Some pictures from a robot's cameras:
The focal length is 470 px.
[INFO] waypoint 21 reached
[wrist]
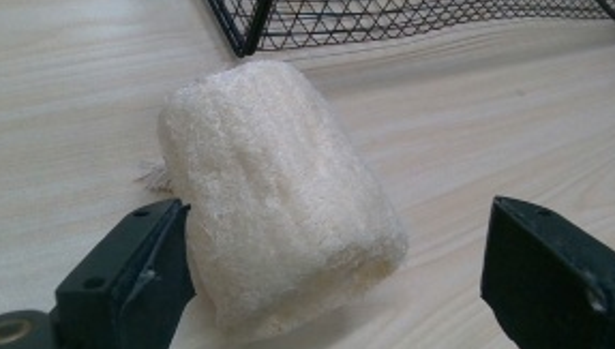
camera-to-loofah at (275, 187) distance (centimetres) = 12.9
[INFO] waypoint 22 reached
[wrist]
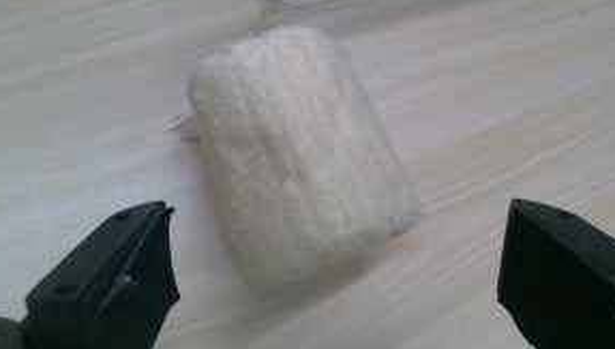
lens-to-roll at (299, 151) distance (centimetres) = 14.1
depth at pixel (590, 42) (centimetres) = 27.8
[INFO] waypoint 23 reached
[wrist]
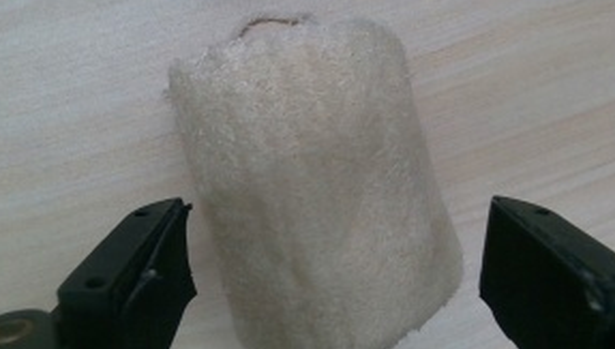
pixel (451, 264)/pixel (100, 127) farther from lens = pixel (100, 127)
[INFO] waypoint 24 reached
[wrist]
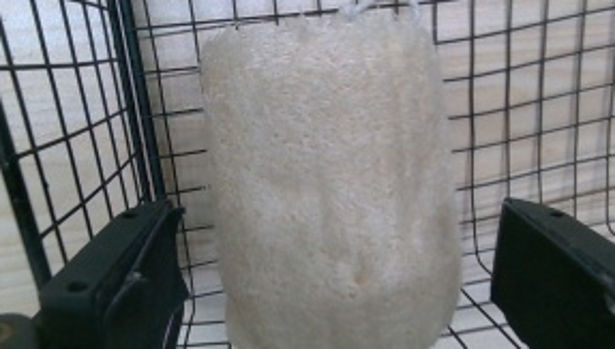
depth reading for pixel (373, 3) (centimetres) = 15.2
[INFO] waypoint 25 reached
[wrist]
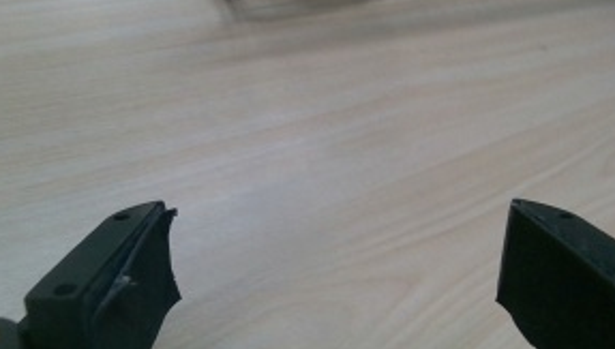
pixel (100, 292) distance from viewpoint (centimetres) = 6.5
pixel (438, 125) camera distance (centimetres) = 22.0
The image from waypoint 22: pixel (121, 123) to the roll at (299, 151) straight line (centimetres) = 8.9
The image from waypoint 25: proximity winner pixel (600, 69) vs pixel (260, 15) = pixel (260, 15)
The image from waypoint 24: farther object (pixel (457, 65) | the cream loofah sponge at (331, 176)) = pixel (457, 65)
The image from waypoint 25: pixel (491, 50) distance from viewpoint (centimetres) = 26.3
